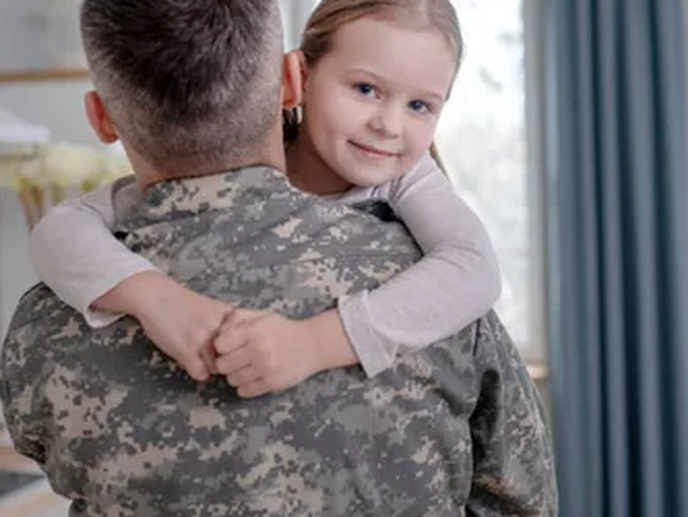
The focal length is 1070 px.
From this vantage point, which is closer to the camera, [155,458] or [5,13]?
[155,458]

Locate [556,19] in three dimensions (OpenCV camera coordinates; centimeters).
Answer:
(73, -81, 360)

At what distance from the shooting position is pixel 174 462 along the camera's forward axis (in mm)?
913

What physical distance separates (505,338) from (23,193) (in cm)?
221

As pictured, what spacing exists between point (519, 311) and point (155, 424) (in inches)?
126

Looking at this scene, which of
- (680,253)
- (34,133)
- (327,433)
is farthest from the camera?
(680,253)

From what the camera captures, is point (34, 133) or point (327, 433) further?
point (34, 133)

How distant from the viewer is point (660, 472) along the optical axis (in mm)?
3608

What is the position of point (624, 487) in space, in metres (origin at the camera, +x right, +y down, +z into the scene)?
(0.94, 0.77, 3.62)

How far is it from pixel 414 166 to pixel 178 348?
48 cm

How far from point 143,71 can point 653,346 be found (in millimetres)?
2950

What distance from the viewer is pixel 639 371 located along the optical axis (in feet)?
11.7

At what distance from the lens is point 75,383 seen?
94cm

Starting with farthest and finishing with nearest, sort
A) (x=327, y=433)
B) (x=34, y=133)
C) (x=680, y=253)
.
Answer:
(x=680, y=253) > (x=34, y=133) > (x=327, y=433)

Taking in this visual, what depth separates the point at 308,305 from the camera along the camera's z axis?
93 cm

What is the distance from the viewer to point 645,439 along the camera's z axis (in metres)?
3.57

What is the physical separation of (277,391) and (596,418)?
2.91m

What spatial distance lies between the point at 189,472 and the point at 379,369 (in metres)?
0.18

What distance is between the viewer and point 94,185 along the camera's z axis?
289 cm

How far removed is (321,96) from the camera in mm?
1309

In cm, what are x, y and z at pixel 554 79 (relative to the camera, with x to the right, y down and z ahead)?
(72, -61, 362)

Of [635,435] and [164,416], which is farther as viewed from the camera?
[635,435]

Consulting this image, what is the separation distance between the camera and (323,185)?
1.37 m
